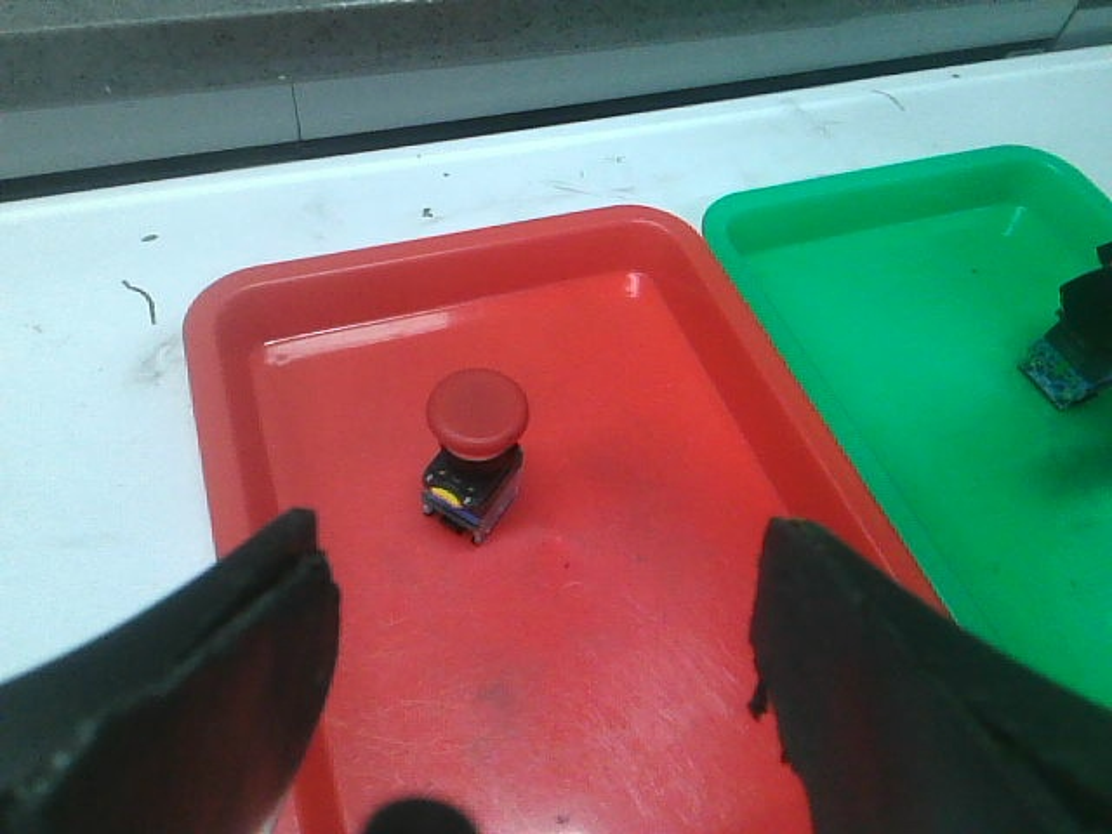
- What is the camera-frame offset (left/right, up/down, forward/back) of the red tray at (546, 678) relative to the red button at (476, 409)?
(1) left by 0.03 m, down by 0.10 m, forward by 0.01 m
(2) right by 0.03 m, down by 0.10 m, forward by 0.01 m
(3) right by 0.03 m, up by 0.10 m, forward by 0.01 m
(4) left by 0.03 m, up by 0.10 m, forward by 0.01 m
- (2) right by 0.03 m, down by 0.10 m, forward by 0.01 m
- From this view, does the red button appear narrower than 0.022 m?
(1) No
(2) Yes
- (1) No
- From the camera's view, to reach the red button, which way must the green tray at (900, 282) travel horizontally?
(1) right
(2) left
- (2) left
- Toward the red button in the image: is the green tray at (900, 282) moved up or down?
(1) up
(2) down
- (2) down
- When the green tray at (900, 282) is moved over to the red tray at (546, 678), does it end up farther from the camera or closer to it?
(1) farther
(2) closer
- (2) closer
